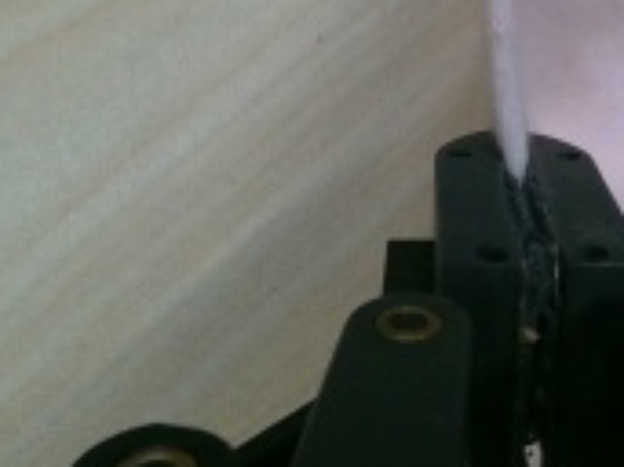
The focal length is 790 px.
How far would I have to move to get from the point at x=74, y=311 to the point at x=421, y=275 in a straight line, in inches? Around 2.4 in.
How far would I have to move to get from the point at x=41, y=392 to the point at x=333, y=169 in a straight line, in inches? Around 2.1 in.
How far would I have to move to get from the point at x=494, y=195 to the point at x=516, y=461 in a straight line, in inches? Around 1.1 in.
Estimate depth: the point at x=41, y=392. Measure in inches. Somewhere near 4.9 in.
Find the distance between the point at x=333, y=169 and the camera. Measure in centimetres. Roughly 13.0 cm from the viewpoint.
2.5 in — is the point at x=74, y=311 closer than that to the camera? no
